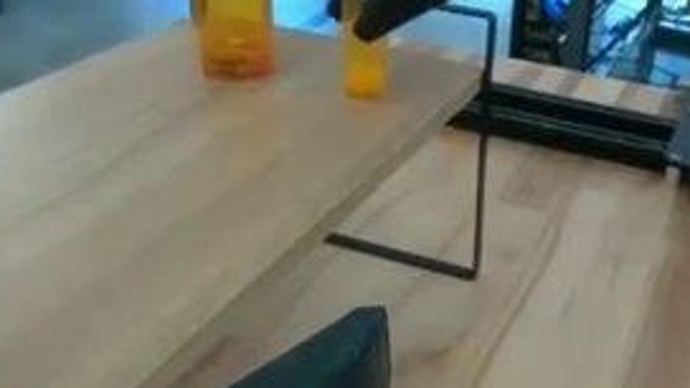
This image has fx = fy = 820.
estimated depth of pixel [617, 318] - 506 millimetres.
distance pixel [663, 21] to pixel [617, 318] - 2722 millimetres.
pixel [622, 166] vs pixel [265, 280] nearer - Pixel [265, 280].
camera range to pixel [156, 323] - 283 millimetres.
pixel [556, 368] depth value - 468 millimetres.
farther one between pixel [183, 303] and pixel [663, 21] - Pixel [663, 21].
